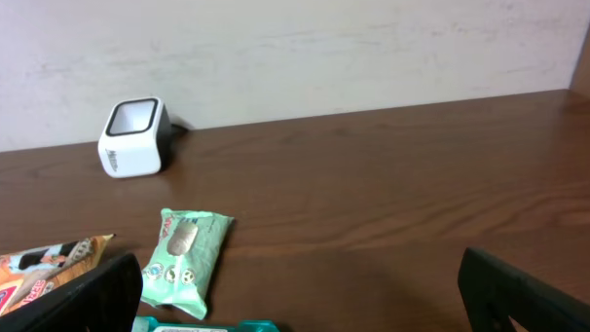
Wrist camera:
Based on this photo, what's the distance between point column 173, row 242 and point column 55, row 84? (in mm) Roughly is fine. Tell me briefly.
They're about 461mm apart.
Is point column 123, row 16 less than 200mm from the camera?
No
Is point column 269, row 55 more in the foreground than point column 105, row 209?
No
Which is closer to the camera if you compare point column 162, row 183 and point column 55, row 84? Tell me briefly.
Point column 162, row 183 is closer.
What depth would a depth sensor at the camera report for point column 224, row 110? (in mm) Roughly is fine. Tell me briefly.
596mm.
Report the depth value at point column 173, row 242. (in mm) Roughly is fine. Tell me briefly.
Maybe 301mm.
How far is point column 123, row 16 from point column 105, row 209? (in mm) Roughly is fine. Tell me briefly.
Roughly 314mm.
